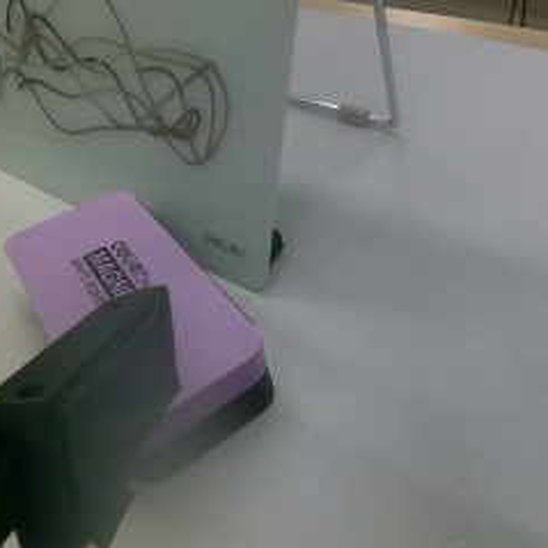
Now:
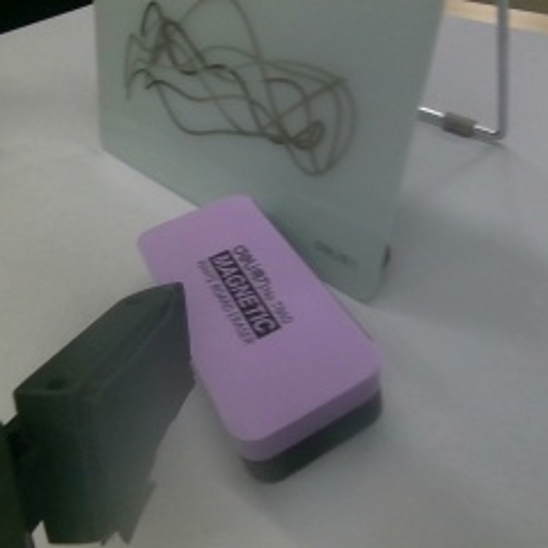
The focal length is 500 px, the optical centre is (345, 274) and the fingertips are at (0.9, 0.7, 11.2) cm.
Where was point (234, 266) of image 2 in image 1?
[111, 261]
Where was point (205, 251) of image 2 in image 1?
[80, 249]
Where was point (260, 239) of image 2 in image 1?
[140, 234]
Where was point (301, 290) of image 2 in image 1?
[182, 281]
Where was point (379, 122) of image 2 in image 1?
[252, 104]
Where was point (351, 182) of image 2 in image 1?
[232, 168]
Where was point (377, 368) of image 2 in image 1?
[258, 351]
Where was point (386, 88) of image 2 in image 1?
[255, 68]
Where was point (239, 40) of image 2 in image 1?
[108, 29]
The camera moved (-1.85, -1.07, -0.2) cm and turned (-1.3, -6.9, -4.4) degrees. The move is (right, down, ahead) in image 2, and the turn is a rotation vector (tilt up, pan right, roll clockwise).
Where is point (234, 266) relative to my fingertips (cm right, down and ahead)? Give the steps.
Same point in image 1: (111, 261)
Lens distortion: small
Without the rotation = (111, 261) rotated by (1.3, 6.9, 4.4) degrees = (183, 236)
Parallax in x = 183 − 234 = -51 px
Pixels from centre = 183 − 345 = -162 px
Depth = (focal length × move right − pixels from centre × move ahead) / parallax = (500 × (-1.85) − (-162) × (-0.2)) / (-51) = (-925 − 32.4) / (-51) = -957.4 / (-51) = 18.8 cm
Right of the camera = (x − centre x) × depth / focal length = (234 − 345) × 18.8 / 500 = -4.2 cm
Down from the camera = (y − centre y) × depth / focal length = (266 − 274) × 18.8 / 500 = -0.3 cm
From the fingertips = (right, down, depth) − fingertips = (-4.2, -0.3, 18.8) − (0.9, 0.7, 11.2) = (-5.1, -1.0, 7.6) cm
Between the fingers? no
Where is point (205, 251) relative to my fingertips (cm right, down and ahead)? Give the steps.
Same point in image 1: (80, 249)
Lens distortion: small
Without the rotation = (80, 249) rotated by (1.3, 6.9, 4.4) degrees = (155, 222)
Parallax in x = 155 − 205 = -50 px
Pixels from centre = 155 − 345 = -190 px
Depth = (focal length × move right − pixels from centre × move ahead) / parallax = (500 × (-1.85) − (-190) × (-0.2)) / (-50) = (-925 − 38) / (-50) = -963 / (-50) = 19.3 cm
Right of the camera = (x − centre x) × depth / focal length = (205 − 345) × 19.3 / 500 = -5.4 cm
Down from the camera = (y − centre y) × depth / focal length = (251 − 274) × 19.3 / 500 = -0.9 cm
From the fingertips = (right, down, depth) − fingertips = (-5.4, -0.9, 19.3) − (0.9, 0.7, 11.2) = (-6.3, -1.6, 8.1) cm
Between the fingers? no
